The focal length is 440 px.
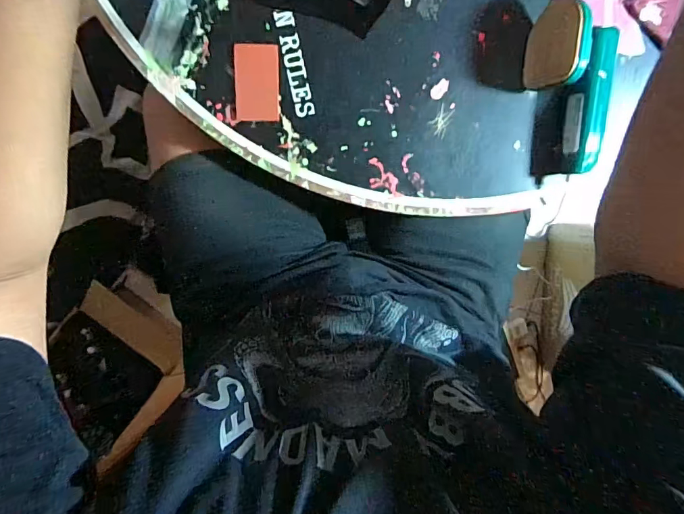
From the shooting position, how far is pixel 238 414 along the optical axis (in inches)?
12.41

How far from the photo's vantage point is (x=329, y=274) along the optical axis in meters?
0.51

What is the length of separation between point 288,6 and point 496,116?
0.28m

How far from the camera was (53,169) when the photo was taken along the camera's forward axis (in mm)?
228

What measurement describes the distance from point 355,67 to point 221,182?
0.22 metres

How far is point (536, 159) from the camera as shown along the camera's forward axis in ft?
1.76

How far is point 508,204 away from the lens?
0.54 m

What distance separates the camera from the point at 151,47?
511mm

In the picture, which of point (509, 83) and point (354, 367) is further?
point (509, 83)

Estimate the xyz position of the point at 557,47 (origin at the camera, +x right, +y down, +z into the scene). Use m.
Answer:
(0.233, -0.227, 0.471)

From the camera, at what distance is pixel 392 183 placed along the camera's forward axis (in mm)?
536

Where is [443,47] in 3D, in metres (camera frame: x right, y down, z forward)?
(0.120, -0.247, 0.515)

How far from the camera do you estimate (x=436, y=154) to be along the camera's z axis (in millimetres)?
533

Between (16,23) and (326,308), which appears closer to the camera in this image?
(16,23)

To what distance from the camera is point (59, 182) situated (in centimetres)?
24.4

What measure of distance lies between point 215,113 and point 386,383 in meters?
0.37

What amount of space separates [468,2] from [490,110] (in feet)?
0.41

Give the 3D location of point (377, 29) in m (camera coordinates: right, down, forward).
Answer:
(0.041, -0.265, 0.508)

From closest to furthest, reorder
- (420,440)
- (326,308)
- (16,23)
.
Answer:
(16,23), (420,440), (326,308)

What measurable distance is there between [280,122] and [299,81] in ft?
0.17

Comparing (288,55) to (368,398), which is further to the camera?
(288,55)

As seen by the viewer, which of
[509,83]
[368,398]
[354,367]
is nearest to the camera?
[368,398]

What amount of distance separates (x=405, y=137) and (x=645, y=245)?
0.32 meters
